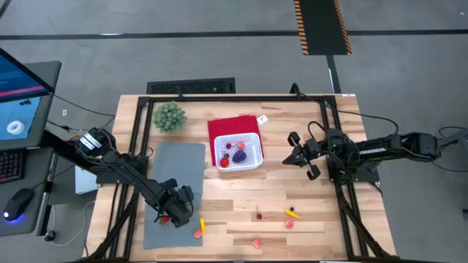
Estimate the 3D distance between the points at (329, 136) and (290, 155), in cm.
15.1
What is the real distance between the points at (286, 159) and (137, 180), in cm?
51.0
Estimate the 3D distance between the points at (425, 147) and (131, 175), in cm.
87.7
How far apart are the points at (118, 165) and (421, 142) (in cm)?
90.4
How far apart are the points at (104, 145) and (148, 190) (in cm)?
19.0
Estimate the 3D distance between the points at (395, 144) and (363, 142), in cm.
10.5
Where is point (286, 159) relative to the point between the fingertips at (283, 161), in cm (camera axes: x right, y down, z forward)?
1.0, -0.8, -0.2
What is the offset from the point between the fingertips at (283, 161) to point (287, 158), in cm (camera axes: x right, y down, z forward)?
1.6, -1.1, -0.1
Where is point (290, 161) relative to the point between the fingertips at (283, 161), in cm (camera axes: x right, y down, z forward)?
2.5, -0.1, -0.8
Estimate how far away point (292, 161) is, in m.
0.850
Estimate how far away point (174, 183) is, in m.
0.926
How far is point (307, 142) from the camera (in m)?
0.818
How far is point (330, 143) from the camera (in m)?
0.814
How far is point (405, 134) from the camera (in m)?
0.729
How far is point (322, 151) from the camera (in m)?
0.803
